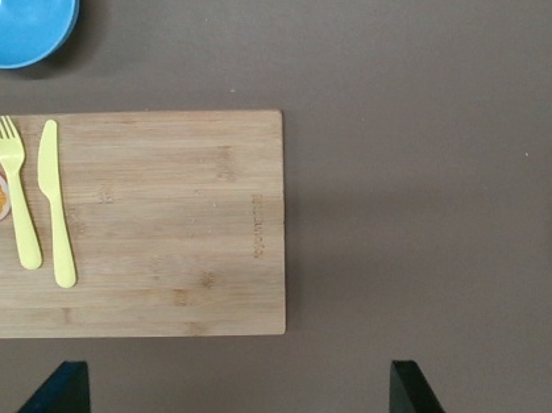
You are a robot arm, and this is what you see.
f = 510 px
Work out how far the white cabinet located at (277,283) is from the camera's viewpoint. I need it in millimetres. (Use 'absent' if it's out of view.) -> absent
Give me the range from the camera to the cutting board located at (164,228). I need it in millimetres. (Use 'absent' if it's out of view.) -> 528
